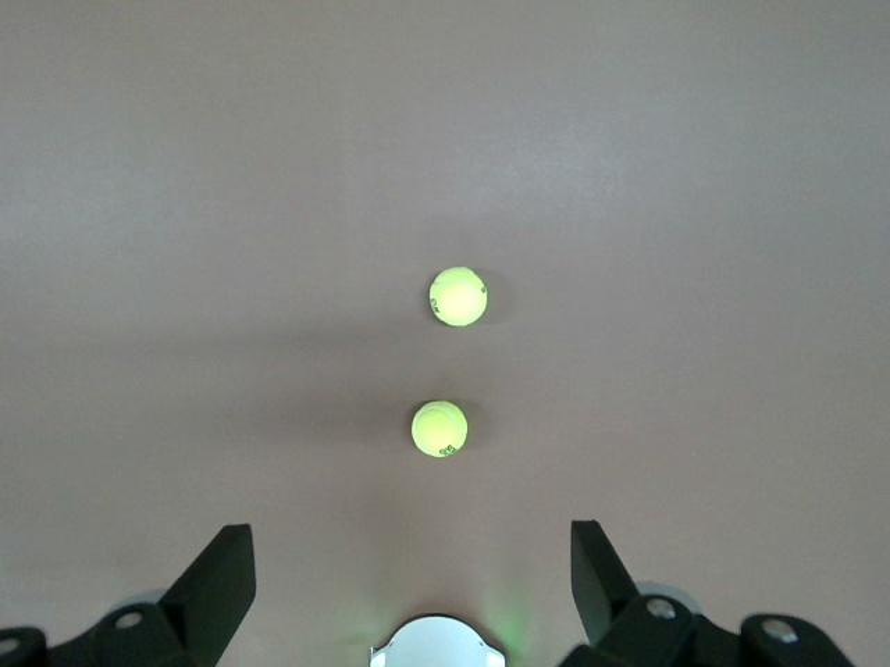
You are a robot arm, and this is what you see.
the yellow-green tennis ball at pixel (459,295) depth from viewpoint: 60 centimetres
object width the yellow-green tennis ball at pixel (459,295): 7 centimetres
